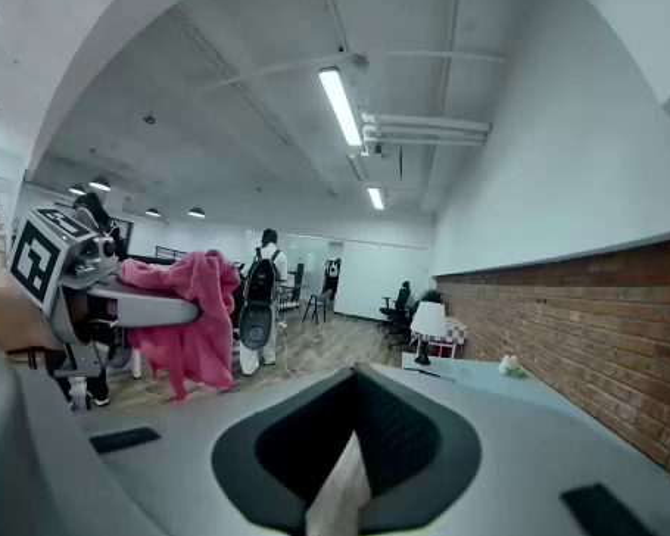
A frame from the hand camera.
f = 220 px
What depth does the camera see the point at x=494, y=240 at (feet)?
About 5.0 feet from the camera.

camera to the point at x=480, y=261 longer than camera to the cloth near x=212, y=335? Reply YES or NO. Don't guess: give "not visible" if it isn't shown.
YES

